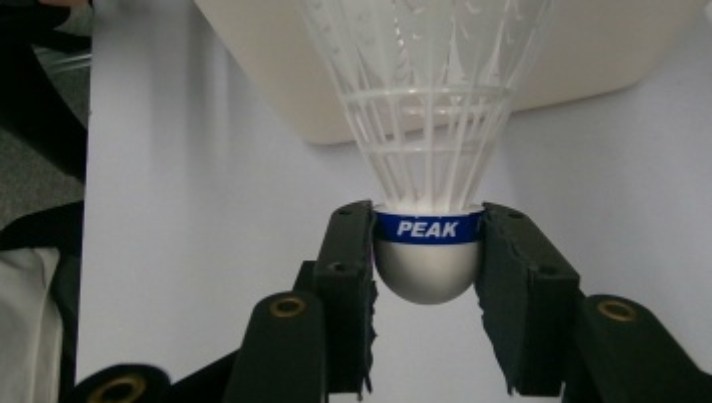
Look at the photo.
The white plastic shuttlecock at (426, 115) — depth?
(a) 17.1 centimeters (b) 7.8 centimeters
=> b
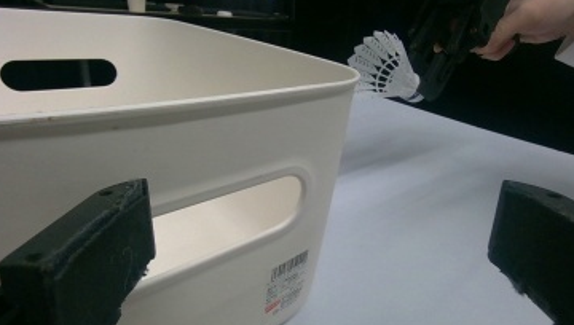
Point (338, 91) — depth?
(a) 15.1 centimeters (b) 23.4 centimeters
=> a
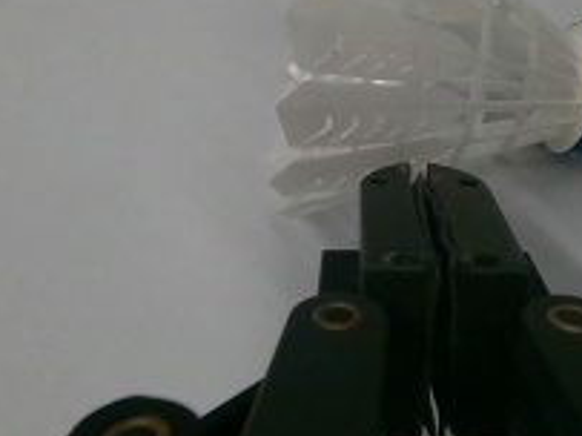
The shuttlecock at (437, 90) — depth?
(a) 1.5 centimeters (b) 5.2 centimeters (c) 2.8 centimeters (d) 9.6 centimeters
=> d
